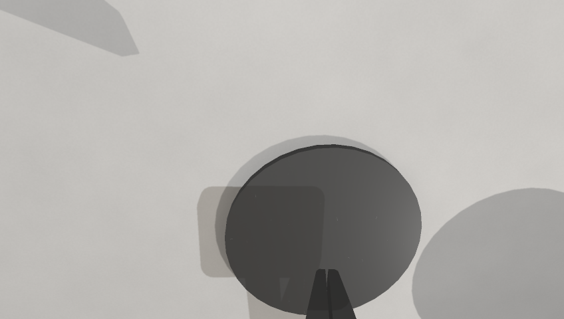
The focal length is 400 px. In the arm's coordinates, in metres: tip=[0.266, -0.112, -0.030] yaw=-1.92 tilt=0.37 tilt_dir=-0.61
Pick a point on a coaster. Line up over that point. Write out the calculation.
Coaster: at (322, 226)
Where the gripper would land: (304, 193)
Error right in the image ~ 0.008 m
Error up in the image ~ -0.018 m
Image right, in the arm's axes = (cos(yaw), sin(yaw)) = (cos(-1.92), sin(-1.92)) = (-0.342, -0.940)
Image up, in the arm's axes = (-sin(yaw), cos(yaw)) = (0.940, -0.342)
Move = error right * image right + error up * image up = 0.008 * (-0.342, -0.940) + (-0.018) * (0.940, -0.342) = (-0.020, -0.001) m
Goal = tip + move = (0.266, -0.112) + (-0.020, -0.001) = (0.246, -0.113) m
Length of the move = sqrt((-0.020)**2 + (-0.001)**2) = 0.02002 m
Lined up to begin with (within 0.02 m)? 0.02002 >= 0.02, so no
